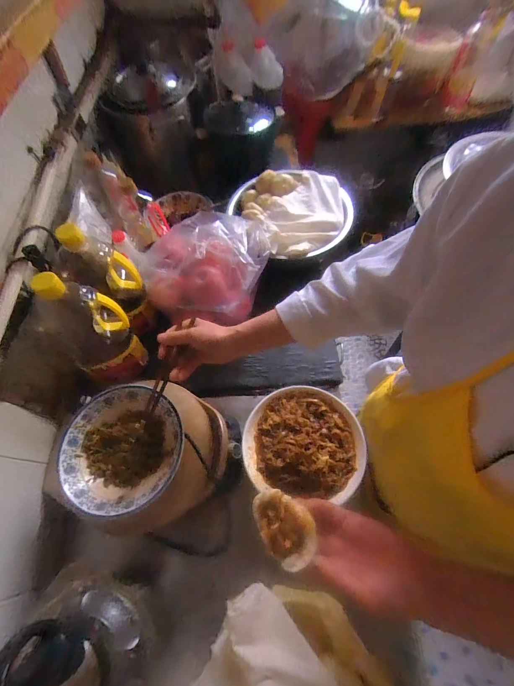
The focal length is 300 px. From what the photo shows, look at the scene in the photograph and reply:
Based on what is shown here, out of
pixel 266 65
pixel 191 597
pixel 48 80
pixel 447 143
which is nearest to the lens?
pixel 191 597

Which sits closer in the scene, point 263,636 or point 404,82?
point 263,636

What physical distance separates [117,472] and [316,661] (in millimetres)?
432

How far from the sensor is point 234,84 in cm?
131.8

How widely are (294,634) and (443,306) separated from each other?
549 mm

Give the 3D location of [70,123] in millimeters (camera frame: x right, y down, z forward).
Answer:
(-433, -510, 694)

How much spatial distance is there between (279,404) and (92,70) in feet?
3.28

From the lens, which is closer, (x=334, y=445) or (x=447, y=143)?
(x=334, y=445)

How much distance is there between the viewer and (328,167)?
60.76 inches

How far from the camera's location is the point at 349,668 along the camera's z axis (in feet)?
1.52

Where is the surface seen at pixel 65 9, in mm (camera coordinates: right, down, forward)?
(-461, -802, 718)

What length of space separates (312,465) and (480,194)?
0.52 metres

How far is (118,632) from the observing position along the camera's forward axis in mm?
411

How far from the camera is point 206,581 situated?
1.872 feet

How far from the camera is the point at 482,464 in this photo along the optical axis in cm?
26.9

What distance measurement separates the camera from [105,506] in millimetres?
479

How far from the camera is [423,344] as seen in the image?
0.33 metres

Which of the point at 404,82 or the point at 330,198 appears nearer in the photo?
the point at 330,198

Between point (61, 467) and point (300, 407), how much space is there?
18.16 inches

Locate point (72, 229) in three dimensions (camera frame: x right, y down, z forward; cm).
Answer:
(-33.0, -20.3, 53.3)

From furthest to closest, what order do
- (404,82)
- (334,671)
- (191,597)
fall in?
(404,82) > (191,597) > (334,671)

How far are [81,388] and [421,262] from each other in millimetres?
657

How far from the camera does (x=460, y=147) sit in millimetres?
989
